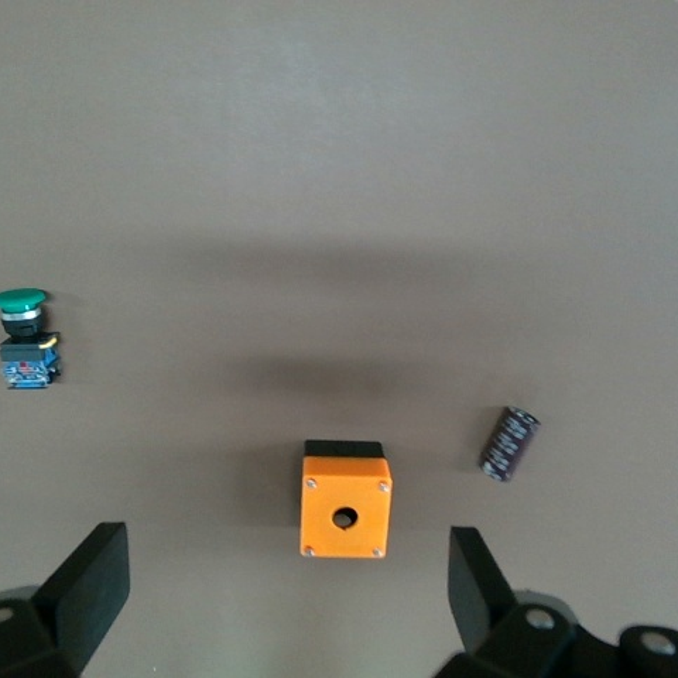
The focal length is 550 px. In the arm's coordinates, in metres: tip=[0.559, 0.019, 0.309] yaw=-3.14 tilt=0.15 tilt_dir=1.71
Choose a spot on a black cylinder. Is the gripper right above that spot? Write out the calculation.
Black cylinder: at (509, 442)
Going straight down, the gripper lands at: (305, 315)
Gap right in the picture ≈ 0.177 m
Gap up in the picture ≈ -0.112 m
Picture right, in the arm's axes = (cos(yaw), sin(yaw)) = (cos(-3.14), sin(-3.14)) = (-1.000, -0.002)
Picture up, in the arm's axes = (-sin(yaw), cos(yaw)) = (0.002, -1.000)
Move = gap right · picture right + gap up · picture up = 0.177 · (-1.000, -0.002) + (-0.112) · (0.002, -1.000) = (-0.177, 0.112) m
Goal = tip + move = (0.559, 0.019) + (-0.177, 0.112) = (0.382, 0.131) m
Length of the move = √((-0.177)² + 0.112²) = 0.209 m
Lined up (within 0.02 m)? 0.209 ≥ 0.02, so no
